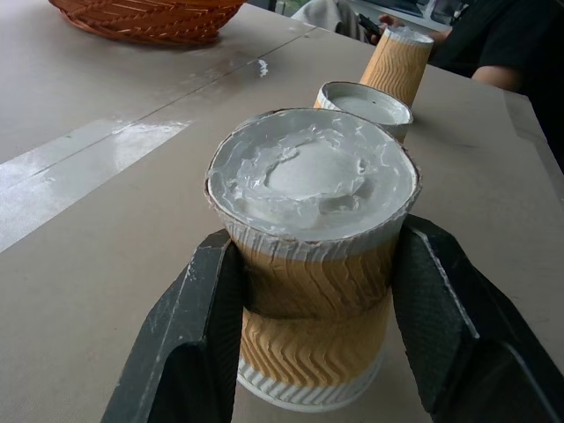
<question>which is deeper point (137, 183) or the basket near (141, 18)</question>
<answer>basket near (141, 18)</answer>
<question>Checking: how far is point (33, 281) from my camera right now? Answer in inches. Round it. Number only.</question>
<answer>6</answer>
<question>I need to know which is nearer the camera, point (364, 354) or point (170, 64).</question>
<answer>point (364, 354)</answer>
